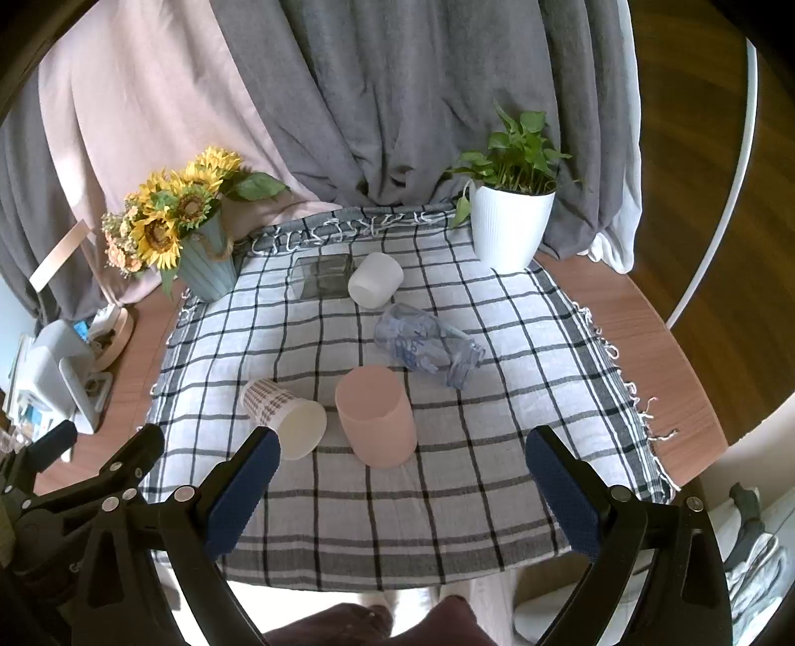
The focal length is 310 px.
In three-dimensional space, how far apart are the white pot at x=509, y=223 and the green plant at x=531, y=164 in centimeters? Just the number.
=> 10.0
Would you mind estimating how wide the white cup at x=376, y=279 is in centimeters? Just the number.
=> 6.3
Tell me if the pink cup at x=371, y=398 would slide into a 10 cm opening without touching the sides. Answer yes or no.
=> Yes
